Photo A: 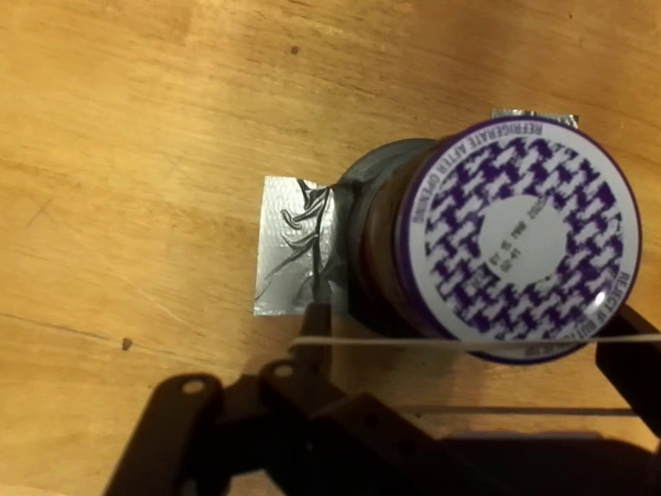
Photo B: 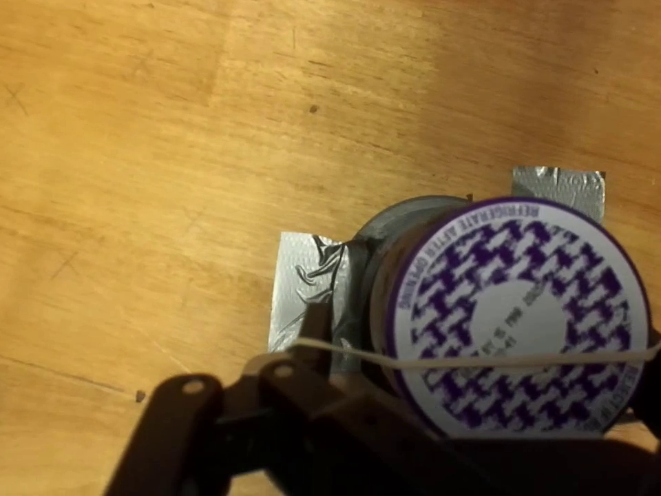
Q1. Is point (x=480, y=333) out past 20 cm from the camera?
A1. no

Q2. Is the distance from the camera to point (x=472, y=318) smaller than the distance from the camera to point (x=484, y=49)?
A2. yes

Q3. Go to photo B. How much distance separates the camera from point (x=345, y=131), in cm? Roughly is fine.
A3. 26

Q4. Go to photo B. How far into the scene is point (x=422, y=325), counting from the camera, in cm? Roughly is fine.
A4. 12

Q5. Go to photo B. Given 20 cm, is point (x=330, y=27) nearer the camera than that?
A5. no

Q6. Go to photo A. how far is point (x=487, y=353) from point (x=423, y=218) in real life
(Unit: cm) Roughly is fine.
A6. 4

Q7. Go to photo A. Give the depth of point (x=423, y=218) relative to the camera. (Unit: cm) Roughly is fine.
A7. 13

